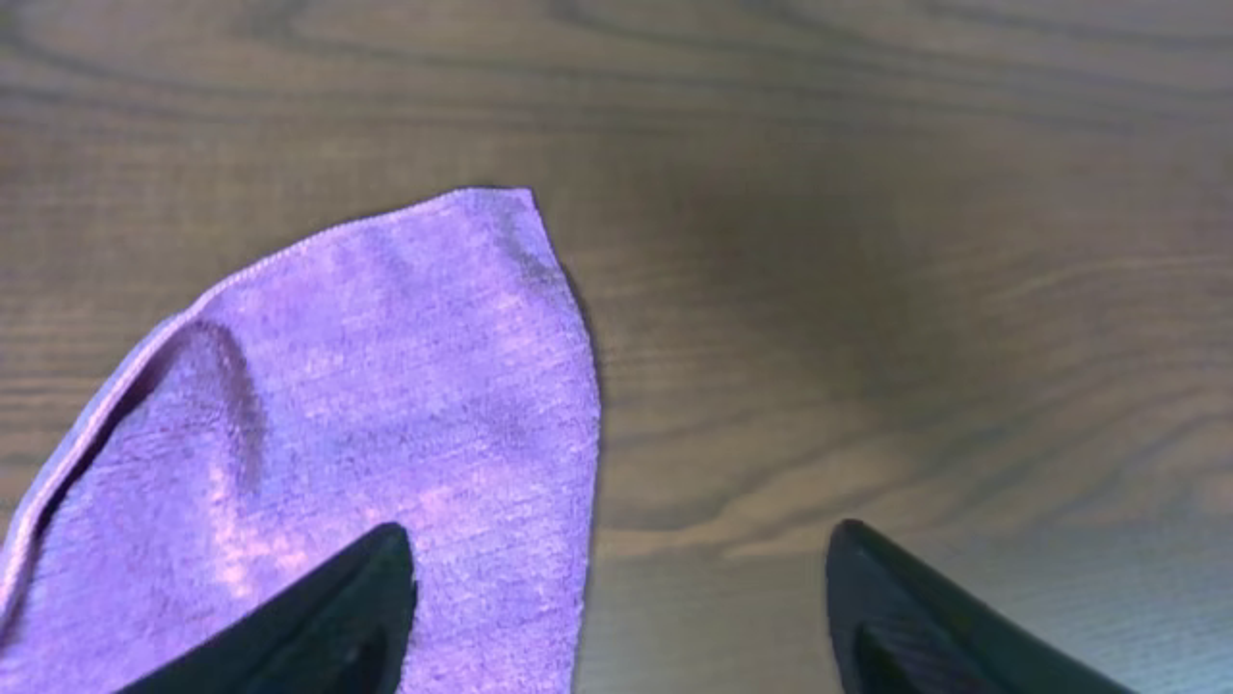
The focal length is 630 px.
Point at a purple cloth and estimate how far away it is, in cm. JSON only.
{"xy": [361, 394], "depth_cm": 25.1}
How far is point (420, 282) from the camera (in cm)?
26.4
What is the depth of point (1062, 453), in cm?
28.3
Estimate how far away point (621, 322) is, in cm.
27.1
